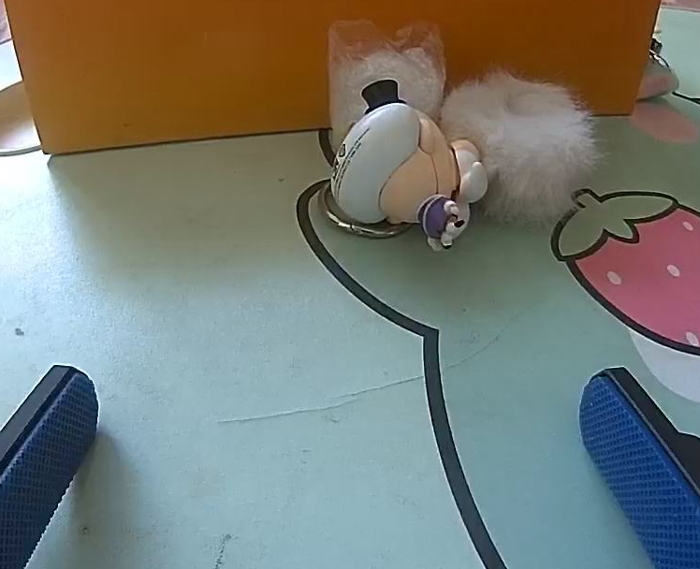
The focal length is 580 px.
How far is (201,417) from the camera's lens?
0.401ft

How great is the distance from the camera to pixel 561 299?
147mm

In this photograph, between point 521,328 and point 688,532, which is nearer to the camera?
point 688,532

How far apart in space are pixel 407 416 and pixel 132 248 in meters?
0.09

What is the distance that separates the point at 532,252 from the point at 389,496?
0.08m

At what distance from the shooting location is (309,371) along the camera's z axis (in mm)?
132

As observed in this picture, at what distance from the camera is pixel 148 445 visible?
0.12 m

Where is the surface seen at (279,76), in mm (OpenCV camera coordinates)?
(-23, -68, 179)

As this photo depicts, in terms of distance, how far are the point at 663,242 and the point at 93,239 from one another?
17.5 cm

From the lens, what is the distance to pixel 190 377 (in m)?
0.13

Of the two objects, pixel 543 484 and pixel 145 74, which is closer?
pixel 543 484

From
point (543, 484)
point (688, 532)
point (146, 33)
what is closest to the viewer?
point (688, 532)

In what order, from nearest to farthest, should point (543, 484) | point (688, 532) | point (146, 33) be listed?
point (688, 532) → point (543, 484) → point (146, 33)

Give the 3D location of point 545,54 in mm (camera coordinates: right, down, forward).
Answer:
(71, -80, 187)

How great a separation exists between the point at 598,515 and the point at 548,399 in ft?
0.10

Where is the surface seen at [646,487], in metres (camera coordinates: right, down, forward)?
(0.052, 0.038, 0.089)

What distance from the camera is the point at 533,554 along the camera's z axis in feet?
0.34

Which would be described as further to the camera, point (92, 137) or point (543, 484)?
point (92, 137)

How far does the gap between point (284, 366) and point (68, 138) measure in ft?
0.40

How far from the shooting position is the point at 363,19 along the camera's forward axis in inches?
6.58

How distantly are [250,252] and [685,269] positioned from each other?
0.13m

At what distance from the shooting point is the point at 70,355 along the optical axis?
0.13m

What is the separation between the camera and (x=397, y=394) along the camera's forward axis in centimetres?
12.8
